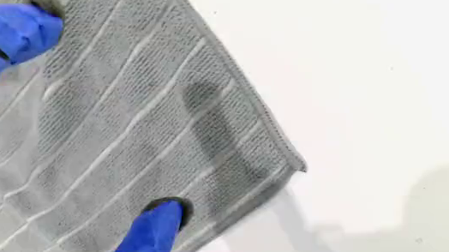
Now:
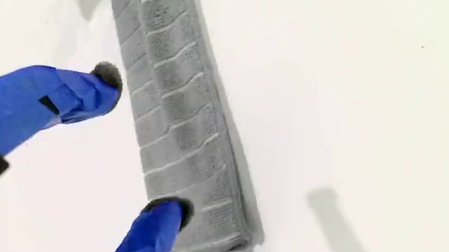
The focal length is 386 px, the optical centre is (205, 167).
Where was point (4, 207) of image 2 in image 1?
out of view
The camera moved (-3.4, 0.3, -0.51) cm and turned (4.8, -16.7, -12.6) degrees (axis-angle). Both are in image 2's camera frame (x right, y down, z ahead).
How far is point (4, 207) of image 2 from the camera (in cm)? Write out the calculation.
In image 1: out of view, so can't triangulate
Estimated depth ≈ 75.7 cm
